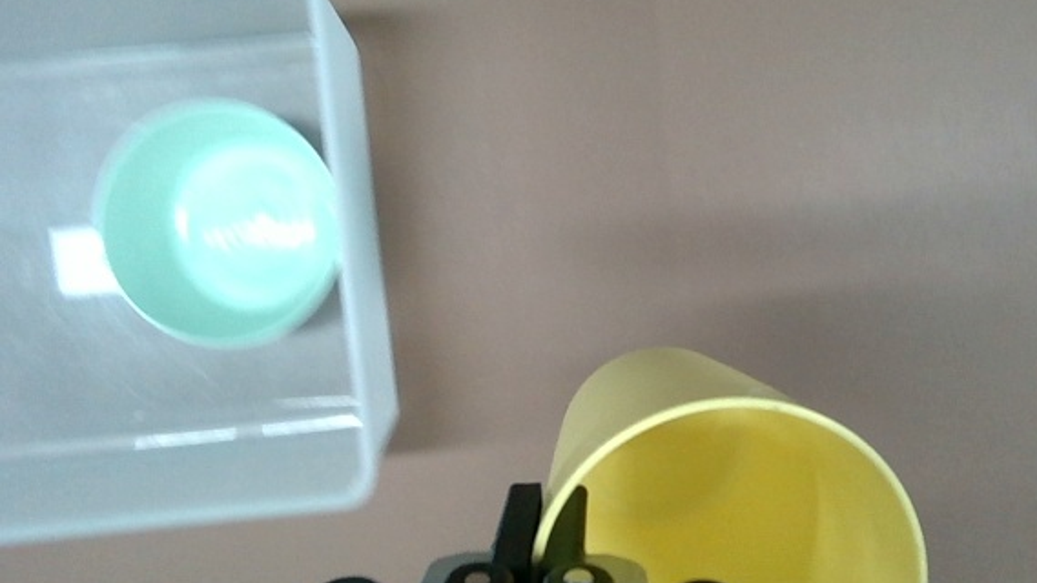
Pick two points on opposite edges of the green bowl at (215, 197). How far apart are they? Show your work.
True size ≈ 12.6 cm
Edge pixels: (216, 101), (216, 345)
Size in the image = 345 - 101 = 244 px
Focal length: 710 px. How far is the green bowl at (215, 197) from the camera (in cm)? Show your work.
Distance from the camera = focal length · true size / size in the image = 710 · 12.6 / 244 = 36.7 cm
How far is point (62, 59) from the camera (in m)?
0.38
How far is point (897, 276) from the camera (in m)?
0.41
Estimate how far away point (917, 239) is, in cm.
41.3
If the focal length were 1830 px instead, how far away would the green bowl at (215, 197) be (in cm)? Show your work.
Distance from the camera = focal length · true size / size in the image = 1830 · 12.6 / 244 = 94.5 cm
